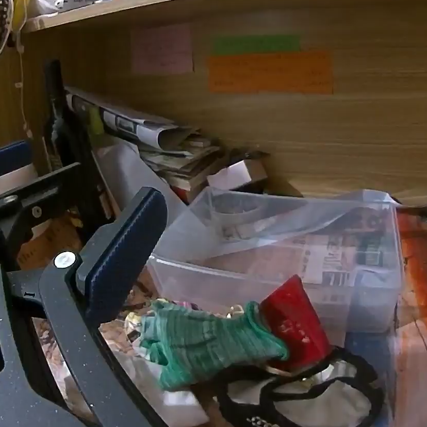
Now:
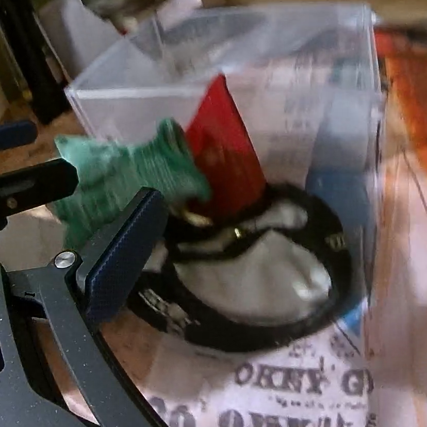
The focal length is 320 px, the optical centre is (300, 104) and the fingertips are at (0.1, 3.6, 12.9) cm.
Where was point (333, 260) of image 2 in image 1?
[372, 394]
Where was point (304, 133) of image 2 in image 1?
[339, 305]
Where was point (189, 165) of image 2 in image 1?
[270, 335]
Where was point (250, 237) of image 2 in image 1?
[323, 385]
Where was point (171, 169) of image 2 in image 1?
[259, 338]
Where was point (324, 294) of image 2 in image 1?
[366, 414]
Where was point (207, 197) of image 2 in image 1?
[285, 357]
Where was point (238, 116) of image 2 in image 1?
[307, 301]
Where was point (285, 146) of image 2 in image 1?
[325, 314]
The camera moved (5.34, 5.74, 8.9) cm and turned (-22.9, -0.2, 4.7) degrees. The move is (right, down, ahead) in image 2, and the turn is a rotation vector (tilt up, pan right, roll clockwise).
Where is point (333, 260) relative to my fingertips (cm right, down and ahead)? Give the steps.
Match in image 1: (372, 394)
Lens distortion: too large to triangulate
Depth ~ 14.2 cm
Right of the camera ~ 1.6 cm
Down from the camera ~ 7.6 cm
From the fingertips = (right, down, depth) - fingertips = (1.6, 7.6, 14.2) - (0.1, 3.6, 12.9) = (1.5, 4.0, 1.3) cm
Would the fingertips close on that exact spot? no
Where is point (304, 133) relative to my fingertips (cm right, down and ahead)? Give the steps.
Match in image 1: (339, 305)
Lens distortion: too large to triangulate
Depth ~ 21.3 cm
Right of the camera = (x - centre x) * depth / focal length = (304 - 300) * 21.3 / 320 = 0.3 cm
Down from the camera = (y - centre y) * depth / focal length = (133 - 104) * 21.3 / 320 = 1.9 cm
From the fingertips = (right, down, depth) - fingertips = (0.3, 1.9, 21.3) - (0.1, 3.6, 12.9) = (0.2, -1.7, 8.4) cm
Would the fingertips close on that exact spot? no
